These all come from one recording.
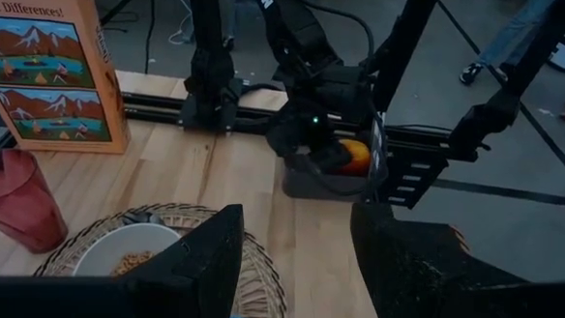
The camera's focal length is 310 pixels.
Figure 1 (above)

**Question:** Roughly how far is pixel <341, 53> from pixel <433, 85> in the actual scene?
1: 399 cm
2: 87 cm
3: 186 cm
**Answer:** 2

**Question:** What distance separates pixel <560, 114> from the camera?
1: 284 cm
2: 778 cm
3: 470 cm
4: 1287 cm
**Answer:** 1

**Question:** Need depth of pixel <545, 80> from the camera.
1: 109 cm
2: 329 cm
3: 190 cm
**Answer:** 2

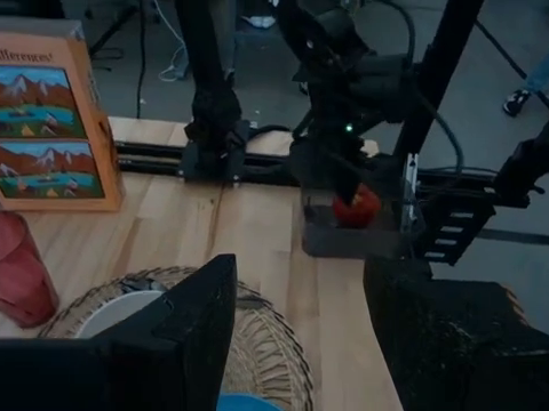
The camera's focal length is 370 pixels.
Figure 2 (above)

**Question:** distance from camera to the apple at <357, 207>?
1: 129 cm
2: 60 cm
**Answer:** 2

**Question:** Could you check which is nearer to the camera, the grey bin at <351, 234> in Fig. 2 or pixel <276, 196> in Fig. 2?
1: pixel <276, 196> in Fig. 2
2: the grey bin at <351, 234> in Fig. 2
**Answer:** 2

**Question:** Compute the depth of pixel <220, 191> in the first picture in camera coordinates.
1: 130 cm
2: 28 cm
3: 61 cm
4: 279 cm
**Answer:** 3

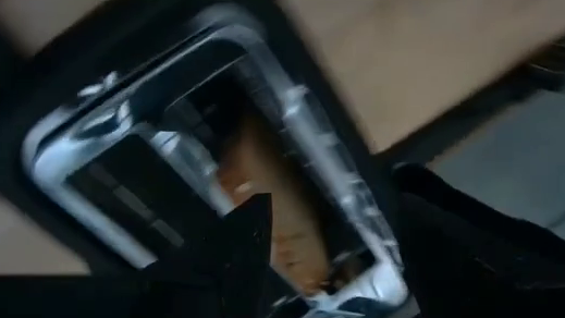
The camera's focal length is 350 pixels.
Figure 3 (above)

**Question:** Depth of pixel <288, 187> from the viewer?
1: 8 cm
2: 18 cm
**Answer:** 2

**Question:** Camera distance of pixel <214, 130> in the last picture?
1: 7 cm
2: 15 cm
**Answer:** 2

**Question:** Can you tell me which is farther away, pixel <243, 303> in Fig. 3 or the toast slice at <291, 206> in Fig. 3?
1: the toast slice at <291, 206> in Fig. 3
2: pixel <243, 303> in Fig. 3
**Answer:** 1

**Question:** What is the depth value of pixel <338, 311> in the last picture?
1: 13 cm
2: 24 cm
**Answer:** 2

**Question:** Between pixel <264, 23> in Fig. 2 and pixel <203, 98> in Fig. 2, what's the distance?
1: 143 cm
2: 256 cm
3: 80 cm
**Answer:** 2

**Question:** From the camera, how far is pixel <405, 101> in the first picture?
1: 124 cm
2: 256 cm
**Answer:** 2

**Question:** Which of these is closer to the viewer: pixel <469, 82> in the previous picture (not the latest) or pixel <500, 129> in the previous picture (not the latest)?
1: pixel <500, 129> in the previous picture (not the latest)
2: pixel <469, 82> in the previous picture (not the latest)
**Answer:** 1

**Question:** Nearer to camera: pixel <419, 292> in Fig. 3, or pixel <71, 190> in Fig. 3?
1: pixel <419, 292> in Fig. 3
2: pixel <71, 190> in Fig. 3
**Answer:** 1

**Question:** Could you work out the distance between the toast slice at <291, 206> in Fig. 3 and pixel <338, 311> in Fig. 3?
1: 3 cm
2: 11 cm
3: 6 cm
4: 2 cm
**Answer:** 2

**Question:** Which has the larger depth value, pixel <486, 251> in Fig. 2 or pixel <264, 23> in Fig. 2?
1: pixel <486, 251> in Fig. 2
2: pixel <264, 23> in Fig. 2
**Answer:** 2

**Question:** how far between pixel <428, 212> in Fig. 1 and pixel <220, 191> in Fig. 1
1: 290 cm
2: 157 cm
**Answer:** 2

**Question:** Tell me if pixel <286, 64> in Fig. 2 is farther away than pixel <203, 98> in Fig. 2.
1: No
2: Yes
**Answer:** 2

